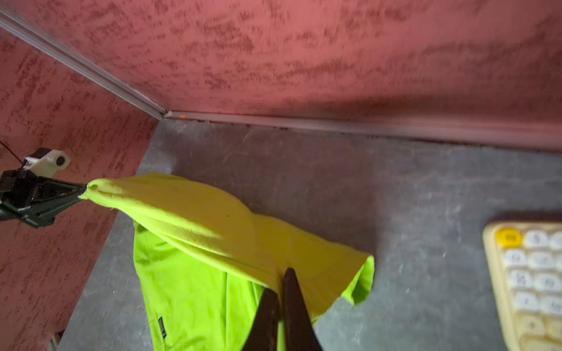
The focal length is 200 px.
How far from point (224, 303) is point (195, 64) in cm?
42.2

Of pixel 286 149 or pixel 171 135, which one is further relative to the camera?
pixel 171 135

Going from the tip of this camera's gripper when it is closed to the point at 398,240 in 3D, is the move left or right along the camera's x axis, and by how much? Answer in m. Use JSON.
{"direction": "right", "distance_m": 0.170}

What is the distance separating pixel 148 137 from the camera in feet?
2.41

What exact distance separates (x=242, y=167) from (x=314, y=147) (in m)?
0.17

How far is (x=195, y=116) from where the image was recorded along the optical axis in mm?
609

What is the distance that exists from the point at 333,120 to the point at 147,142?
691 millimetres

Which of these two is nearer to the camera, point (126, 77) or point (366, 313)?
point (366, 313)

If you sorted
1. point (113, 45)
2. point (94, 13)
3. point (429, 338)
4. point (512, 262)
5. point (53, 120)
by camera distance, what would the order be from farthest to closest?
1. point (53, 120)
2. point (113, 45)
3. point (94, 13)
4. point (429, 338)
5. point (512, 262)

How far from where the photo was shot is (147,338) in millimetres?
430

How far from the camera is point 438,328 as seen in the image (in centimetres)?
23.3

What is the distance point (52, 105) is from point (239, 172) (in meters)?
0.55

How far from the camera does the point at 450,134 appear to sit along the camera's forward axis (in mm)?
286

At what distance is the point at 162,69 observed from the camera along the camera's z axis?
1.441 ft

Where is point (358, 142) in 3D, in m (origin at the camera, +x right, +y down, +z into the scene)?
(0.141, -0.046, 0.346)

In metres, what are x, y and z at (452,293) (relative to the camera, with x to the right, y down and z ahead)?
(0.210, 0.138, 0.236)

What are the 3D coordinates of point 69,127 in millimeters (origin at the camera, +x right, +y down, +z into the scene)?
(-593, -114, 561)

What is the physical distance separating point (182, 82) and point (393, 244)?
1.720 feet

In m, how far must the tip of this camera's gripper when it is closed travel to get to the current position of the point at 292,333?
0.03

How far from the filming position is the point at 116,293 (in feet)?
1.72

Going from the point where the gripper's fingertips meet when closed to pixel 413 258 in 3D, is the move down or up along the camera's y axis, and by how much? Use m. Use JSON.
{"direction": "down", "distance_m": 0.059}

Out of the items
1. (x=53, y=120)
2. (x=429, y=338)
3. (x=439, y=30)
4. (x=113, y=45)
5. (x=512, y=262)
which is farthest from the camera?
(x=53, y=120)

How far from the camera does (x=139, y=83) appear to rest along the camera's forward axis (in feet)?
1.90

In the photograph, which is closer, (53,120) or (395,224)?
(395,224)

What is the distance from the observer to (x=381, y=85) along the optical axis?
0.27 meters

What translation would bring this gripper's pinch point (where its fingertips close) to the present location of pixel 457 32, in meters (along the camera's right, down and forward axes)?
(0.166, -0.169, 0.085)

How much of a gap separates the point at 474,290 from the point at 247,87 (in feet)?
1.43
